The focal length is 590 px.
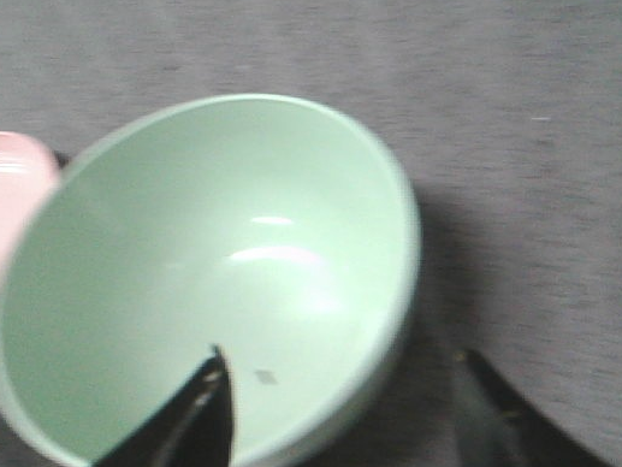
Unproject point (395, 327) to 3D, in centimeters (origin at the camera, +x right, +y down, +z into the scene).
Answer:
(3.1, 3.4, 21.2)

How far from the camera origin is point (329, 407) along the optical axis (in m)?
0.199

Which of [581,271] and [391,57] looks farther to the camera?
[391,57]

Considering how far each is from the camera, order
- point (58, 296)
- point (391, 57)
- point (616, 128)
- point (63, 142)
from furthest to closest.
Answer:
point (63, 142) → point (391, 57) → point (616, 128) → point (58, 296)

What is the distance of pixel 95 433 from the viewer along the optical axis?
258 mm

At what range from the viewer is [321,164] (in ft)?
1.026

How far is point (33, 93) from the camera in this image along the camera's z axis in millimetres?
555

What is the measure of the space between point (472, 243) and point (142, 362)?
0.632 feet

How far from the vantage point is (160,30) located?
56.4 centimetres

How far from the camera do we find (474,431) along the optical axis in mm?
110

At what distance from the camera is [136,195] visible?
334mm

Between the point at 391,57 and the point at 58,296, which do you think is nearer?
the point at 58,296

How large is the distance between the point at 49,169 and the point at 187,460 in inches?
15.73

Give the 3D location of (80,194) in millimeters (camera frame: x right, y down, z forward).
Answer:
(-122, -21, 318)

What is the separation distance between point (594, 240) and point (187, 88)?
0.339 m

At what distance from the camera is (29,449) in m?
0.333

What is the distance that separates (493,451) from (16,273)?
260 mm

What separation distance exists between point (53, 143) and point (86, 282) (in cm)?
22.7

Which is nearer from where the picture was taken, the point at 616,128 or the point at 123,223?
the point at 123,223

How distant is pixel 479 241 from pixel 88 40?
446 mm

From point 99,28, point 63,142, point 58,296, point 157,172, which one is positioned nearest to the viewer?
point 58,296

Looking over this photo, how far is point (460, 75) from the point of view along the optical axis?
0.424 m

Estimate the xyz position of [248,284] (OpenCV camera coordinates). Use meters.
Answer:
(-0.036, 0.029, 0.340)
